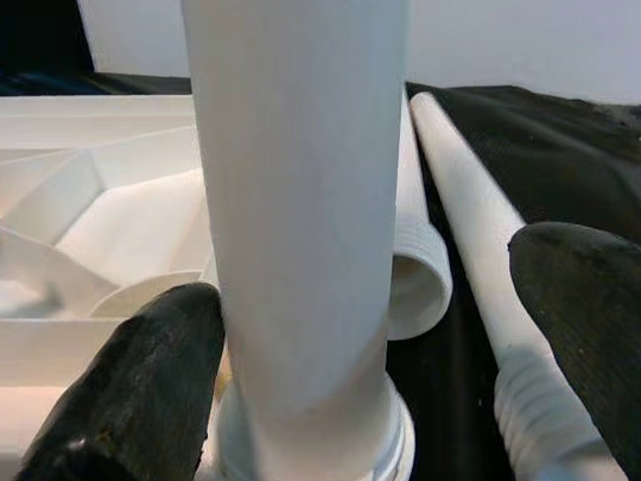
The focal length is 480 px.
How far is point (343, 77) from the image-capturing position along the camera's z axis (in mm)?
68

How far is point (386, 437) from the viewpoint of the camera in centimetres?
10.4

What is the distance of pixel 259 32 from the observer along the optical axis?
2.53 inches

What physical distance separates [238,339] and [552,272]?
5.9cm

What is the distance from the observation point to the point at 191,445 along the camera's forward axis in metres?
0.079

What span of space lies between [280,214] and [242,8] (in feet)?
0.099

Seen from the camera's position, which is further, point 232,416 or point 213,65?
point 232,416

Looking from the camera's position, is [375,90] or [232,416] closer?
[375,90]

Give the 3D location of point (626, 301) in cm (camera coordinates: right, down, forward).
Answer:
(4.3, 0.9, 6.7)

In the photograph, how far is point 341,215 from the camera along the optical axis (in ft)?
0.255

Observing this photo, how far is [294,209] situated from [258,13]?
29 mm

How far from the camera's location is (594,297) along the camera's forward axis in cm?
7.3

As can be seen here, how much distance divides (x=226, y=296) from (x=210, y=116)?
3.5cm

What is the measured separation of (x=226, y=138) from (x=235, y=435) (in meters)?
0.062

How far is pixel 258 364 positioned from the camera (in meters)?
0.091

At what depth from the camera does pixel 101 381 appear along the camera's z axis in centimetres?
6.5

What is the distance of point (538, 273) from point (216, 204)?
61 millimetres

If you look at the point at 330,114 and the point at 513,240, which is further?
the point at 513,240

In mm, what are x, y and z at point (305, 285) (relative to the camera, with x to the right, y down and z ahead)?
(-2, 8, 82)

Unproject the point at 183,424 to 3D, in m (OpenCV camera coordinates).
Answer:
(-0.021, 0.028, 0.075)

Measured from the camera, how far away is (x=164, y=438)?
0.069m
